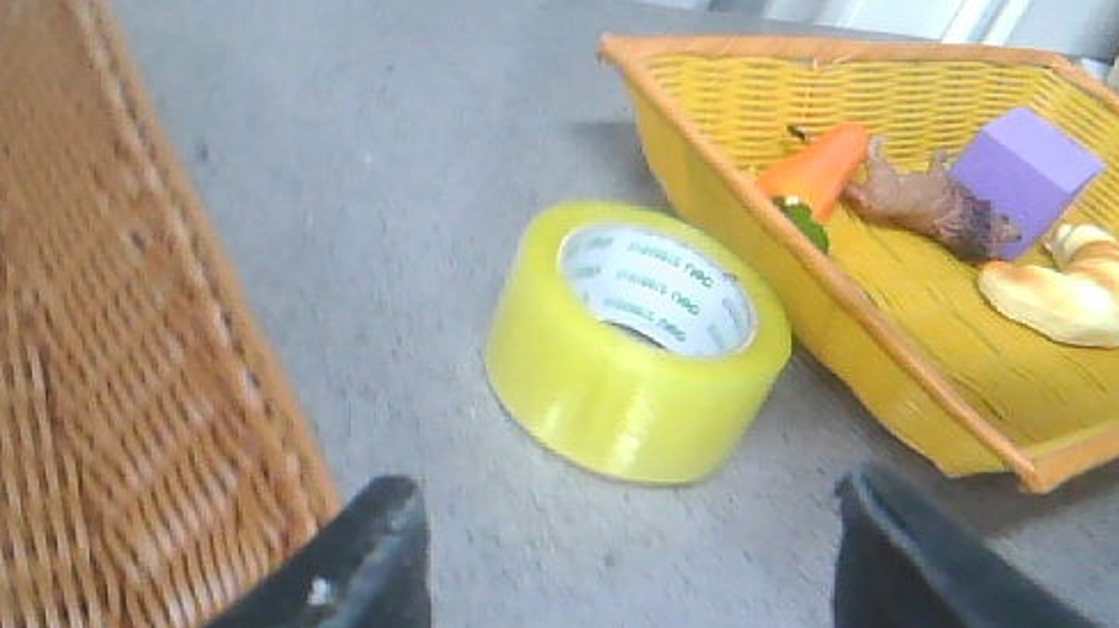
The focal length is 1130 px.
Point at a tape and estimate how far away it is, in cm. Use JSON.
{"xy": [638, 344], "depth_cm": 38.6}
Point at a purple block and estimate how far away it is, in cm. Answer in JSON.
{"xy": [1026, 166], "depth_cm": 62.7}
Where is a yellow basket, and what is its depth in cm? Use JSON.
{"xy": [929, 367], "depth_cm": 42.7}
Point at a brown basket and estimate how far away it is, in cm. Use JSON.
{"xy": [108, 454], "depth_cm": 30.4}
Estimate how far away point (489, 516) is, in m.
0.372
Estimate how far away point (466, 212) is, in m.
0.494
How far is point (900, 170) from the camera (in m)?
0.622
